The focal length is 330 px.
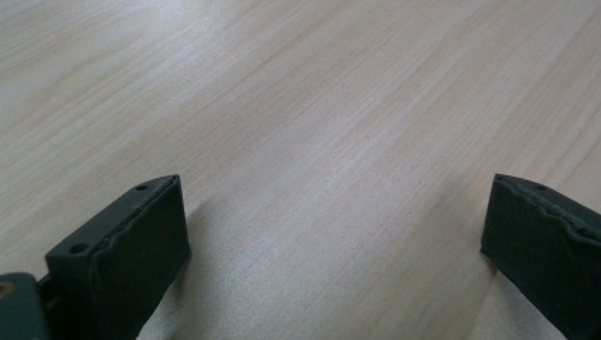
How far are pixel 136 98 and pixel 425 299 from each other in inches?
5.25

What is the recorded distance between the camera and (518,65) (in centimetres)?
14.5

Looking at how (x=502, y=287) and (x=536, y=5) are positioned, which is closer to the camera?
(x=502, y=287)

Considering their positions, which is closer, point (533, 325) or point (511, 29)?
point (533, 325)

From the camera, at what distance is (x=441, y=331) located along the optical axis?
0.10 meters

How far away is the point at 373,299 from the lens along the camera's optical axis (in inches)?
4.07

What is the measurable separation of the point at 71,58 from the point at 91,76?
1.7 cm

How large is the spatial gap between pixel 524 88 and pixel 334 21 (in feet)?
0.30

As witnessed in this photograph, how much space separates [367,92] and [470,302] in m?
0.09

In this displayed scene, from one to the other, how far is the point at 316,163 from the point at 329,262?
1.42 inches

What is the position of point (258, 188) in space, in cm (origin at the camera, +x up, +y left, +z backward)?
(-0.7, 1.5, -11.9)

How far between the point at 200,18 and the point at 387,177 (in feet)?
0.39

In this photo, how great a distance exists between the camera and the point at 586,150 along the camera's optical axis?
4.94 inches

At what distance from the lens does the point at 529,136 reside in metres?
0.13

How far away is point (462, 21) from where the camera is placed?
0.526ft

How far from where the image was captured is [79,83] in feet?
0.46

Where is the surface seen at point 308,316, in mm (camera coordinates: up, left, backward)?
(-45, -3, -101)

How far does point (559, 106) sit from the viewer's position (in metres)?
0.14

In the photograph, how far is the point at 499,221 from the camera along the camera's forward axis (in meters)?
0.09

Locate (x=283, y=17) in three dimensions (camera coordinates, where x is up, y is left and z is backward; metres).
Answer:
(0.075, 0.009, -0.161)

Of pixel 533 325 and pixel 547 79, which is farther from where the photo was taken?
pixel 547 79
